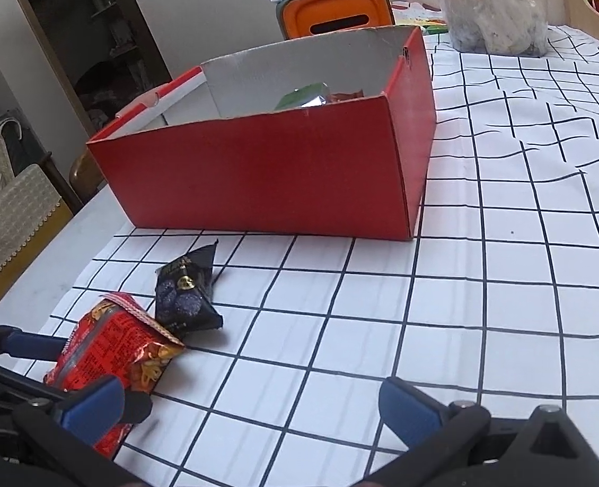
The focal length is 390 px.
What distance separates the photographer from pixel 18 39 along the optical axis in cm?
149.0

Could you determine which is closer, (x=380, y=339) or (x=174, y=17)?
(x=380, y=339)

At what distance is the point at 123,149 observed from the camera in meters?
0.31

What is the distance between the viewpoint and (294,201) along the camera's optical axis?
0.28m

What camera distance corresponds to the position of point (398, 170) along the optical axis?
0.23 metres

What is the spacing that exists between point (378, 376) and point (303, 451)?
5.5cm

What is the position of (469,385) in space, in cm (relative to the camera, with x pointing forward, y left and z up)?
(17.8, -8.8, -6.9)

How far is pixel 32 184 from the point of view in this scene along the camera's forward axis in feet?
5.16

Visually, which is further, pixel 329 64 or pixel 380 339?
pixel 329 64

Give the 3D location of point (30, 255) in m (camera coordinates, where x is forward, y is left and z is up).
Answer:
(1.583, 1.282, -0.027)

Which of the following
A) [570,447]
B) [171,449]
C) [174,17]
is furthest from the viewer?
[174,17]

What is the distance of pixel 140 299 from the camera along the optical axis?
0.30 meters

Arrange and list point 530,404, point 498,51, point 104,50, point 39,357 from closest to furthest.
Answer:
point 530,404 → point 39,357 → point 498,51 → point 104,50

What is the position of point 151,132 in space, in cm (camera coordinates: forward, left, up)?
(27.7, 10.9, 8.7)

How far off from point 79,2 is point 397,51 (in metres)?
3.59

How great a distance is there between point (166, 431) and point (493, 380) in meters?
0.18

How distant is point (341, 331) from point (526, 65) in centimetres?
52.9

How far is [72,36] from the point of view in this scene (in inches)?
105.25

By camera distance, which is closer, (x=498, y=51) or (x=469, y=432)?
(x=469, y=432)

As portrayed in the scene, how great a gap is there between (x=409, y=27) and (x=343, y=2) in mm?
295

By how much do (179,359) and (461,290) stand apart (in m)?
0.18

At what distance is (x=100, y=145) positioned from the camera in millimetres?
315

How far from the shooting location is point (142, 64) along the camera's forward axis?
9.187 feet
